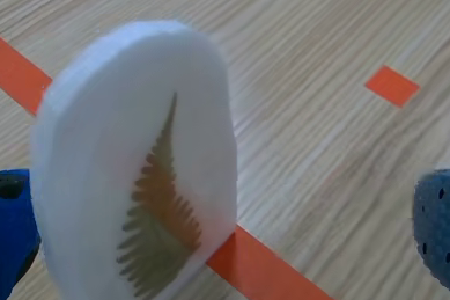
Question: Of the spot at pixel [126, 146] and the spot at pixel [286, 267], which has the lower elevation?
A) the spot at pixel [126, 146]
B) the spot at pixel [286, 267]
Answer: B)

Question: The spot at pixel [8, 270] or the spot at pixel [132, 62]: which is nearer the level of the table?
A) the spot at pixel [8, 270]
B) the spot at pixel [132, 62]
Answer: A)

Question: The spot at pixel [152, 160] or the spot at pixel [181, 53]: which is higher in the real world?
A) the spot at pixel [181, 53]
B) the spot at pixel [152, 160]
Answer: A)

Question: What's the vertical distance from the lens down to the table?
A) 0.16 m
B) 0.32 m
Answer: A)

